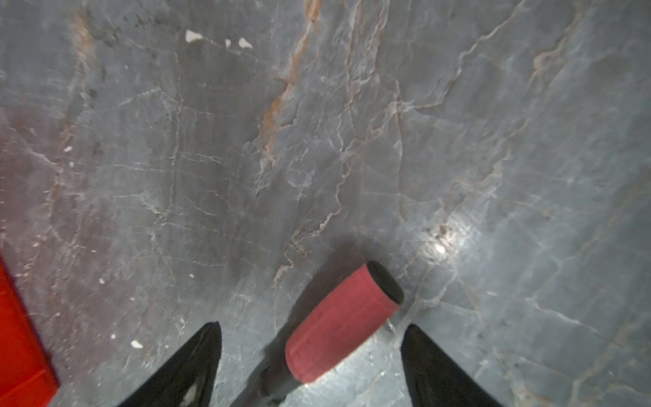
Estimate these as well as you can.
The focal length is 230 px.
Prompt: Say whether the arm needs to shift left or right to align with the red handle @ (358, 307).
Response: Right.

